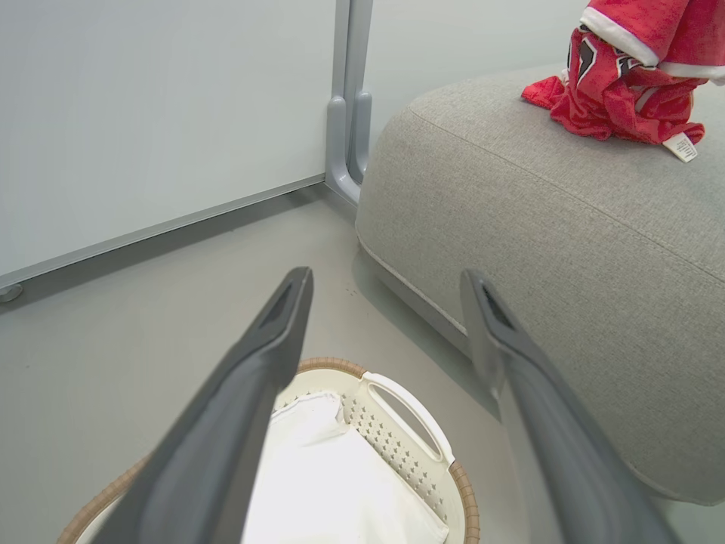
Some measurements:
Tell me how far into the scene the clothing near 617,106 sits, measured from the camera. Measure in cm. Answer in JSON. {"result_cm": 34.2}
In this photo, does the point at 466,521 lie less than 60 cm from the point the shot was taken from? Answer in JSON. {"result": true}
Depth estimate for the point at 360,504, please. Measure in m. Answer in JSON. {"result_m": 0.371}
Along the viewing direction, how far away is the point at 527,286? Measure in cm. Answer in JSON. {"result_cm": 38.3}
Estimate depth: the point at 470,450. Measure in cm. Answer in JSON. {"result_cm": 47.6}
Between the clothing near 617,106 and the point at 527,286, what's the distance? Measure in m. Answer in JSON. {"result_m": 0.195}
